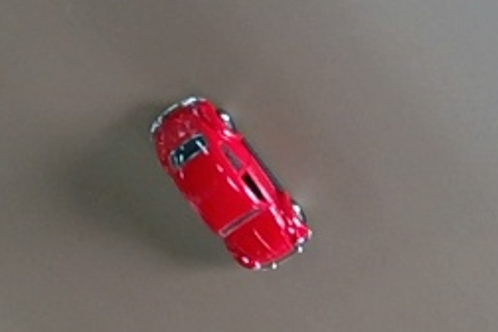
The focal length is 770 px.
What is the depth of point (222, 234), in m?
0.431
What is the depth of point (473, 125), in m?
0.416
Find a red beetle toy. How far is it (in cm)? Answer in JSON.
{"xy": [208, 159], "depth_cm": 41.7}
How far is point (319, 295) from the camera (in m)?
0.468
